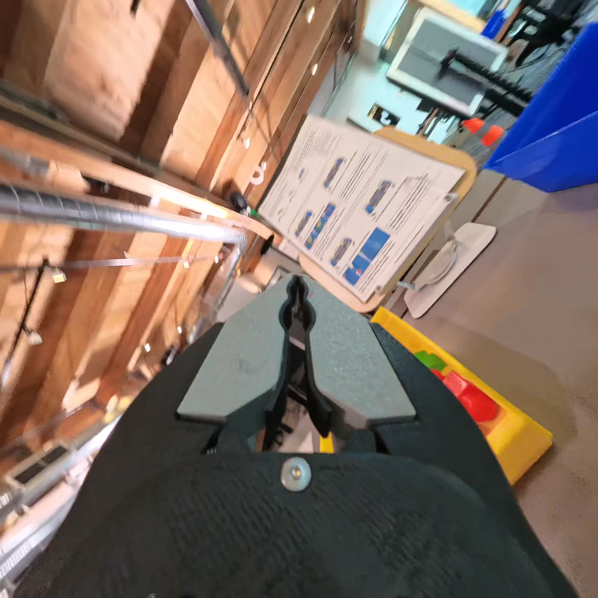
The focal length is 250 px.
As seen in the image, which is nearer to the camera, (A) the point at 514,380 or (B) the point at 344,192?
(A) the point at 514,380

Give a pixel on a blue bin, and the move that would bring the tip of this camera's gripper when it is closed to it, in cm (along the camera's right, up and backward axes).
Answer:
[556, 135], offset (27.9, 16.3, -11.9)

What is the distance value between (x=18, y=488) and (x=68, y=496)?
2099 millimetres

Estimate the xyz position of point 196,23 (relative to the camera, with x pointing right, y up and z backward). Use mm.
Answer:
(-1058, 2846, -2595)

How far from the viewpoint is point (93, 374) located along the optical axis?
4.458m

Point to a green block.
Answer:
(429, 359)

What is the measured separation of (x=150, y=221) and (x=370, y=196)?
8.701ft

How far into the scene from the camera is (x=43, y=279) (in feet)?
8.896

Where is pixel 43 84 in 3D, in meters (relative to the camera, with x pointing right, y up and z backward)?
(-1.703, 1.429, -1.674)

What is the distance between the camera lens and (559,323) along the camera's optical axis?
260mm

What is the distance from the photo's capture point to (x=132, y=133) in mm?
2707

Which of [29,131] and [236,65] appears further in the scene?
[236,65]

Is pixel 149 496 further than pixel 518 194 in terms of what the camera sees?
No

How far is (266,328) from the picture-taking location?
94 mm

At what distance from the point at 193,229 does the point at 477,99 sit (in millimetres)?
3246

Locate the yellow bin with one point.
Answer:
(505, 433)

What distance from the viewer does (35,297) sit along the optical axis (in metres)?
2.644

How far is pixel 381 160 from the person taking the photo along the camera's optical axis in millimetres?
505

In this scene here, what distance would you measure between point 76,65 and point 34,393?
4097 millimetres

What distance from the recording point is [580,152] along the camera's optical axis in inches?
11.04
